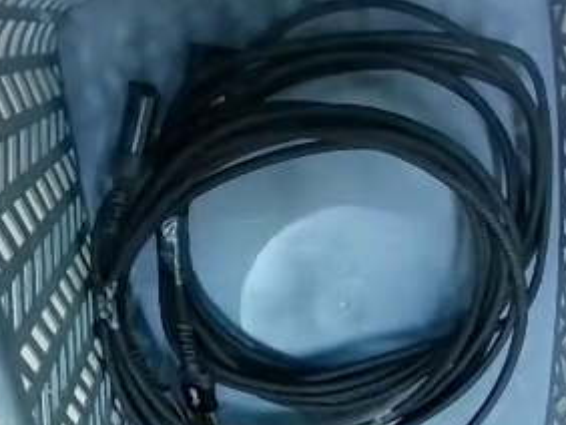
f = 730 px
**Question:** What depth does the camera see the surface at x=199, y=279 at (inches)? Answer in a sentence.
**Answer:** The camera is separated from the surface at x=199, y=279 by 11.9 in.

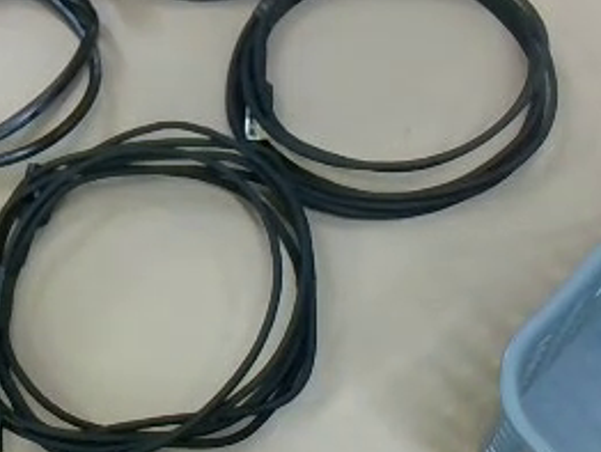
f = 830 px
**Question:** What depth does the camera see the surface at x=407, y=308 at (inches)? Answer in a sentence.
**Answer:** The camera is separated from the surface at x=407, y=308 by 15.1 in.

